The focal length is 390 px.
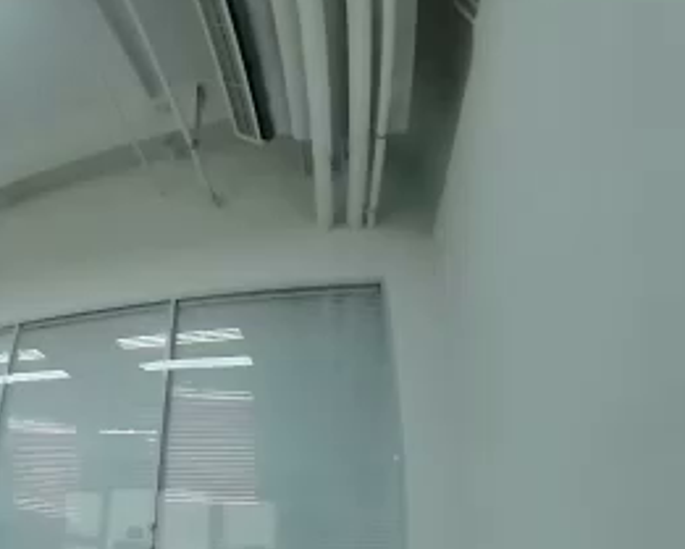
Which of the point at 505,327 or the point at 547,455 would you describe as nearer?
the point at 547,455

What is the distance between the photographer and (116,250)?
2216 mm

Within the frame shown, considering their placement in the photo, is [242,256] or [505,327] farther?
[242,256]

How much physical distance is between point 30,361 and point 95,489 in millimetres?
953

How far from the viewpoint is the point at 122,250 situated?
221.2 cm

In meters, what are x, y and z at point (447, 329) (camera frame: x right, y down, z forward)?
(0.491, 0.238, 1.910)

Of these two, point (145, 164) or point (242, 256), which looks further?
point (145, 164)

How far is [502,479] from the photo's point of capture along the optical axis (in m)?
1.208

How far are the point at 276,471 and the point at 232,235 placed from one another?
132.3 cm

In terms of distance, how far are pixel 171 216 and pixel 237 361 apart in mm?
1078

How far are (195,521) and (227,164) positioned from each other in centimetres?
213.4

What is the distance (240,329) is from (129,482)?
0.927m

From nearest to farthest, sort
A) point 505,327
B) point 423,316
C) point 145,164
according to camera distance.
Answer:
point 505,327
point 423,316
point 145,164

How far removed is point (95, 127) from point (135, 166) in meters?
0.445

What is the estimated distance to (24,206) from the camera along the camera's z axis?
253.4 cm

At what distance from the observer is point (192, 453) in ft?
5.089

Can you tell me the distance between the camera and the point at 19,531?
48.77 inches

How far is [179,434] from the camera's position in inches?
62.93

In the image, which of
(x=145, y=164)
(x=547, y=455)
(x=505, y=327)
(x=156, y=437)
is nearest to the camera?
(x=547, y=455)

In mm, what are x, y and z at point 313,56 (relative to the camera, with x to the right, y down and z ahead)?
(-72, -826, 1550)

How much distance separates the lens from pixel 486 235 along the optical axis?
1.534 metres

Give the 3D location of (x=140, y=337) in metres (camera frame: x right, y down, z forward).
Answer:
(-1.045, 0.285, 1.897)

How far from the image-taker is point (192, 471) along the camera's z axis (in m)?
1.502
